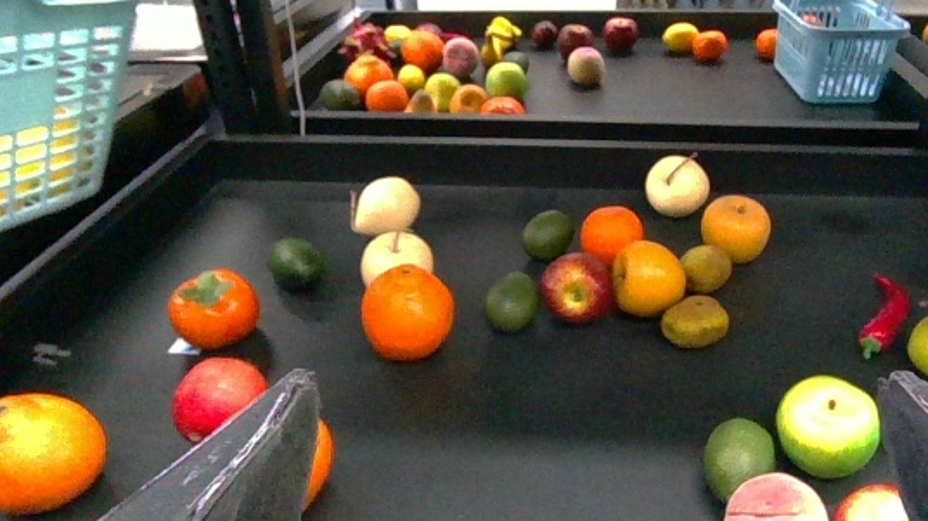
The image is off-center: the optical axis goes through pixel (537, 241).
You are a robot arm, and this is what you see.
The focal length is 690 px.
**Question:** If the camera's axes are x forward, y right, z up, what are the coordinates of the likeliest lemon relative to the camera, in centimetres?
**Answer:** [166.7, 34.5, 49.3]

**Question:** Roughly where is the red apple relative to the camera, in centimetres? Use x forward, y right, z up for the axes and give x, y, z.
**Answer:** [74.2, 4.2, -4.9]

